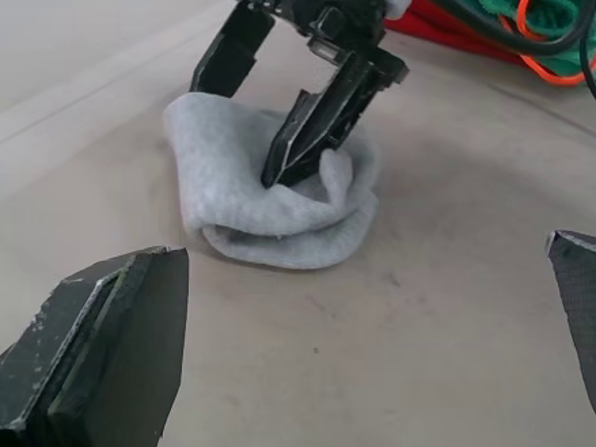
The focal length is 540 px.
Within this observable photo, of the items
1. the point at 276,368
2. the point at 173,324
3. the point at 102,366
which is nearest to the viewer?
the point at 102,366

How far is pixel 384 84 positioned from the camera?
25.5 centimetres

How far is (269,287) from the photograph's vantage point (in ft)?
0.789

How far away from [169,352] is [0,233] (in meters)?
0.204

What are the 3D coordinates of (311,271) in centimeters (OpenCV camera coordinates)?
(0.6, 2.2, 25.0)

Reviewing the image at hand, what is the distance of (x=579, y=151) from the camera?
0.352m

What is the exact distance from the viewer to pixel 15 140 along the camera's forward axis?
0.999ft

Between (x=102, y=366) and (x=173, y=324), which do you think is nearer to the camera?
(x=102, y=366)

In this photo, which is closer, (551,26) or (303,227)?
(303,227)

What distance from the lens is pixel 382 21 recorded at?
0.808 feet

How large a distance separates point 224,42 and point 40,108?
125mm

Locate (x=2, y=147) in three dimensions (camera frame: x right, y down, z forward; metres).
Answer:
(-0.164, -0.042, 0.299)

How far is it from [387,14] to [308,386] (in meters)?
0.169

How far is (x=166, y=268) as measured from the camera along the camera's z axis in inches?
3.37

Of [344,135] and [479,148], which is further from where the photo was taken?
[479,148]

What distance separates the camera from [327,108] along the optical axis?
9.78 inches

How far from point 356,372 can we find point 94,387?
0.162 meters

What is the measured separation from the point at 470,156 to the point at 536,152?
0.049 meters

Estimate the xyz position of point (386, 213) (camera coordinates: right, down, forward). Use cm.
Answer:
(4.6, -0.5, 28.4)

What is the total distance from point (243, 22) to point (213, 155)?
0.093 meters

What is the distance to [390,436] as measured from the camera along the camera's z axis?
0.189 m

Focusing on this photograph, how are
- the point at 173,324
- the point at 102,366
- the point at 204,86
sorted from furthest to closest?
the point at 204,86, the point at 173,324, the point at 102,366

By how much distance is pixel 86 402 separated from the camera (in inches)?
2.30
